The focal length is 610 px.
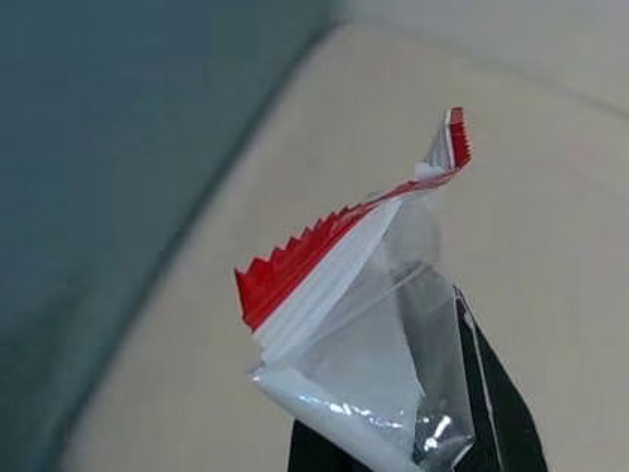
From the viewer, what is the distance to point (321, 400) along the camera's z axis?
0.232 ft

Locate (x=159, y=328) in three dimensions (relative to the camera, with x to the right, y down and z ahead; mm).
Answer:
(-118, 71, 479)

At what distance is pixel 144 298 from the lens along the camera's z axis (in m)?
0.49

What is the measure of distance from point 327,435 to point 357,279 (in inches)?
0.87

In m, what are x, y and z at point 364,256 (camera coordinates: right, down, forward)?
(0.007, 0.003, 0.083)

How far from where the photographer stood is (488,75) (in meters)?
0.91

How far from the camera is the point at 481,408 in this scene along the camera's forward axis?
0.240 feet

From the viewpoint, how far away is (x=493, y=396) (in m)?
0.07

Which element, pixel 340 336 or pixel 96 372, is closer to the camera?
pixel 340 336

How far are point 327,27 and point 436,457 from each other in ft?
2.95

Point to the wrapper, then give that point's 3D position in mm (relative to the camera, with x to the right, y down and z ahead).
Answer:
(355, 318), at (5, 11, 79)

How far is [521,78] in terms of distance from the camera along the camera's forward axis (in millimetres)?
931

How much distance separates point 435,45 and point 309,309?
37.08 inches

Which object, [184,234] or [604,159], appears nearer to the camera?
[184,234]

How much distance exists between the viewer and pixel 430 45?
3.098ft

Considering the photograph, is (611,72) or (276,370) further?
(611,72)

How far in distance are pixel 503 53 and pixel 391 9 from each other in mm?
188

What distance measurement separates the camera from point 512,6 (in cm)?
88.4
